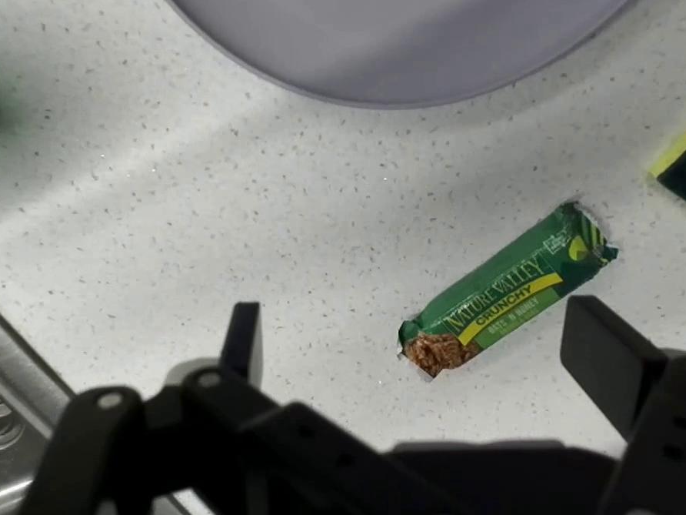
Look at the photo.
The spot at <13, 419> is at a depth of 0.56 m.
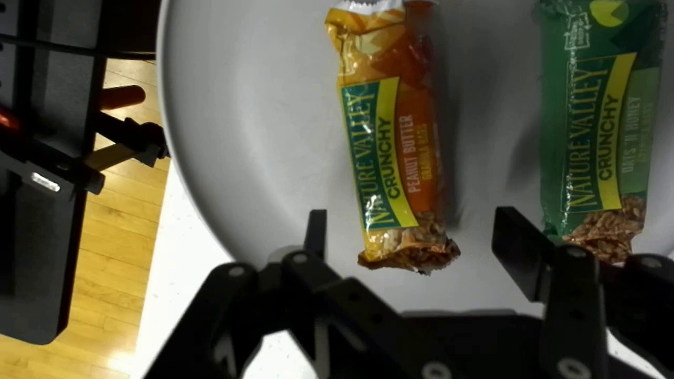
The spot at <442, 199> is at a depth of 0.17 m.
